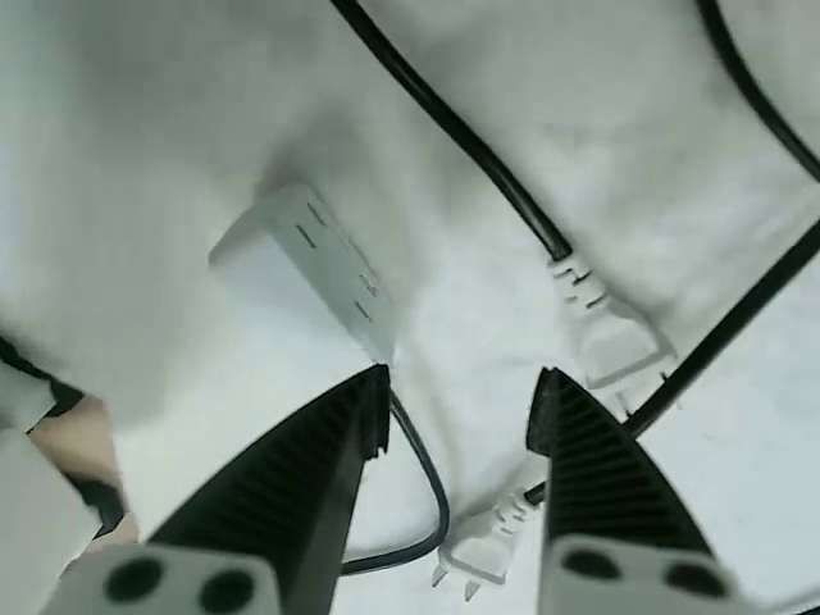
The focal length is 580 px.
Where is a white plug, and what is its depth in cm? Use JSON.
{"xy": [477, 551], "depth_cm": 19.2}
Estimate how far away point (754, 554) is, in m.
0.188
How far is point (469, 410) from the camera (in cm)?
17.0
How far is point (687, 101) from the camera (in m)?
0.126
